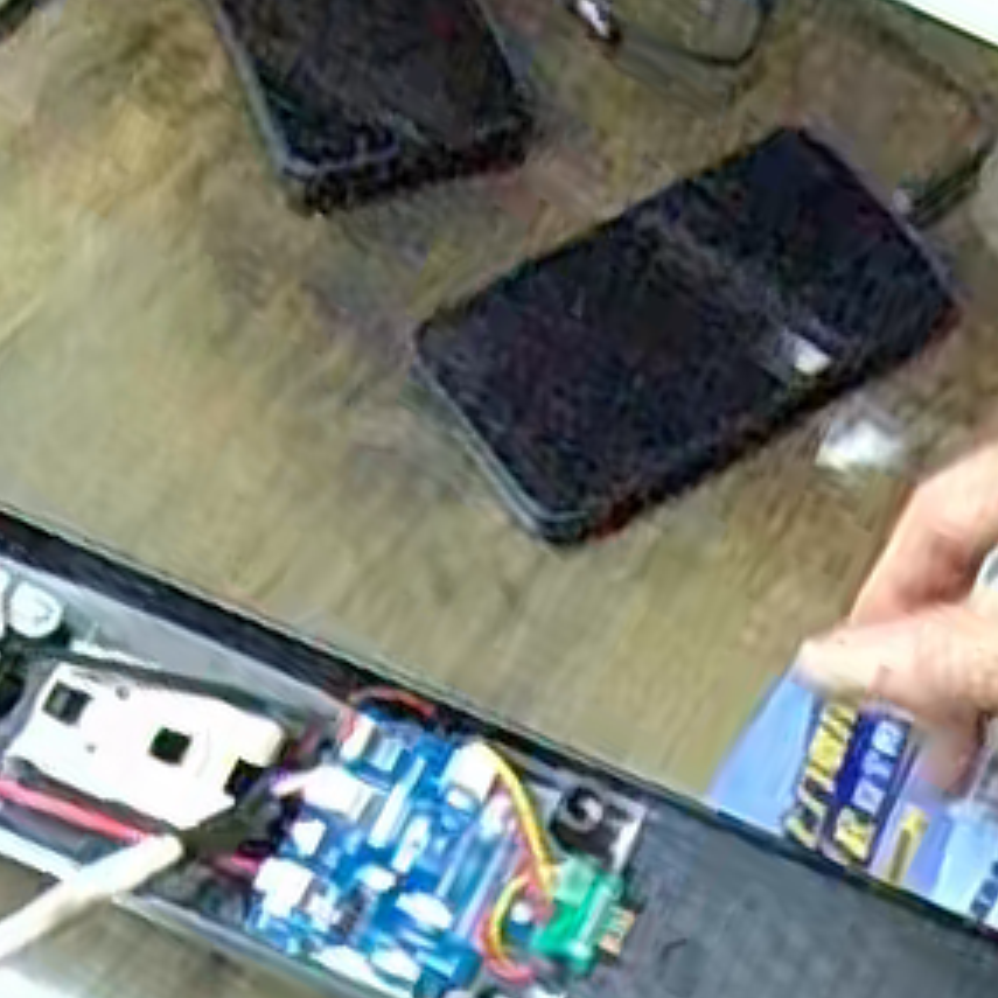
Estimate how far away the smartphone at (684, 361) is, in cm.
58.4
